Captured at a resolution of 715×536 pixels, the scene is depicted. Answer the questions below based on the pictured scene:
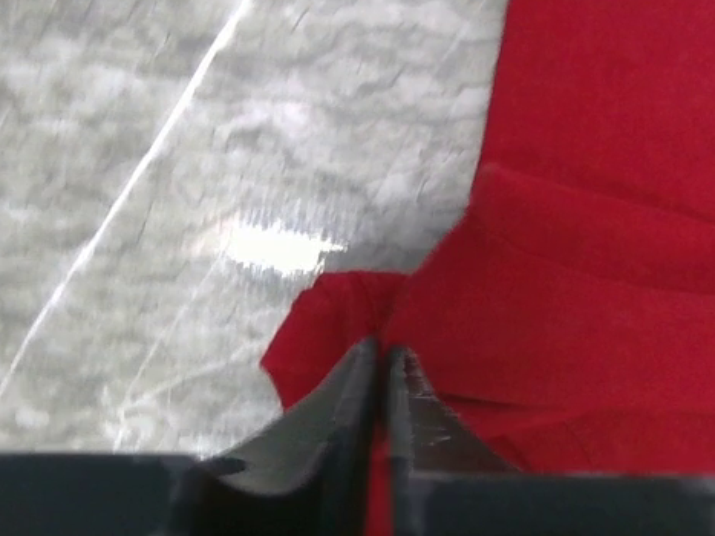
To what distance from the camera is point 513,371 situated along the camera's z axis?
0.19 metres

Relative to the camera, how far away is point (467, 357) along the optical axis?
193 millimetres

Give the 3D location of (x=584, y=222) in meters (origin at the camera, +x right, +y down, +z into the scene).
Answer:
(0.074, -0.015, 0.189)

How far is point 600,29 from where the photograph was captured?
18.9 centimetres

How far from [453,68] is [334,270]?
0.07m

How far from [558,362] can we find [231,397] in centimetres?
10.5

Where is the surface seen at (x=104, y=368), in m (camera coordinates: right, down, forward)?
(-0.078, 0.031, 0.192)

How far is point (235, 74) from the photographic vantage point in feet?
0.63

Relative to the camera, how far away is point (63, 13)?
0.19 meters

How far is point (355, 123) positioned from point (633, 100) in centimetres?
9.0

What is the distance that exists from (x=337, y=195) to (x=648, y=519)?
0.545 ft

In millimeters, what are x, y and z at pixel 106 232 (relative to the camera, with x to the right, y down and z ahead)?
(-77, -11, 192)

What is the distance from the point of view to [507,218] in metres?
0.19

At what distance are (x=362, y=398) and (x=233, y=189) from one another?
10.5 cm

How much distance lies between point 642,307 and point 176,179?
15.5 centimetres

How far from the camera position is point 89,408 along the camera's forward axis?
7.54 inches

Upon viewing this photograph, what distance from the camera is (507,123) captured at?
190 mm

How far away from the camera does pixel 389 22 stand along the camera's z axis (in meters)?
0.19
